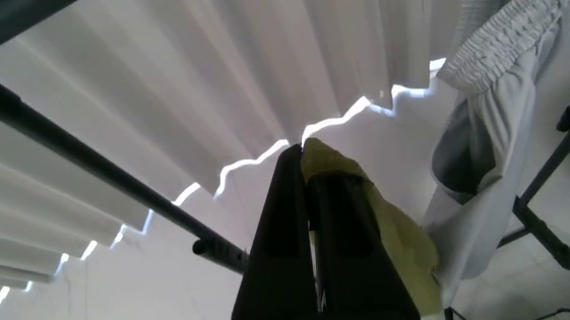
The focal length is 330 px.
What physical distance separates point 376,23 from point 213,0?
20.47 inches

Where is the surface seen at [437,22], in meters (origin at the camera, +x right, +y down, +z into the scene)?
(0.545, -0.492, 1.195)

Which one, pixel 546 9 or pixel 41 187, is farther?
pixel 41 187

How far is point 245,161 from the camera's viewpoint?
4.789 ft

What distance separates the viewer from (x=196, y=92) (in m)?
1.087

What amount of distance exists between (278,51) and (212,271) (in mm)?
856

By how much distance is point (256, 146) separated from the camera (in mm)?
1414

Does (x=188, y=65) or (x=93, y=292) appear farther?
(x=93, y=292)

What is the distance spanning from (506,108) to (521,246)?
102.3 centimetres

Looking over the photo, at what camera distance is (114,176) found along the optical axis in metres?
0.344

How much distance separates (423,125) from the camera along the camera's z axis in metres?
1.306

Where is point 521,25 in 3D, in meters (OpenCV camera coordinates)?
(0.149, -0.084, 0.211)

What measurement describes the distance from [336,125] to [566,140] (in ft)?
2.677

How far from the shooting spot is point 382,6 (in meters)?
1.050

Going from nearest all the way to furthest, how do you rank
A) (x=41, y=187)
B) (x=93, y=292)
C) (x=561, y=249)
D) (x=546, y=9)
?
(x=546, y=9), (x=561, y=249), (x=41, y=187), (x=93, y=292)

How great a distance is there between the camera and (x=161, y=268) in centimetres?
135.6

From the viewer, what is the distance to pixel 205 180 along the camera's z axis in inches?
55.16

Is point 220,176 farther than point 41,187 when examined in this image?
Yes

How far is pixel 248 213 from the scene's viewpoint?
1357 mm

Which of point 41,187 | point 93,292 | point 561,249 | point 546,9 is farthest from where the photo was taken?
point 93,292

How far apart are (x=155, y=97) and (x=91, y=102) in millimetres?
185

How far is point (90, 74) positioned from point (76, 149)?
724 millimetres

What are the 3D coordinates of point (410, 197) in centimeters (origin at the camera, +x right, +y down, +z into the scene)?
(44.6, 13.4, 118.4)
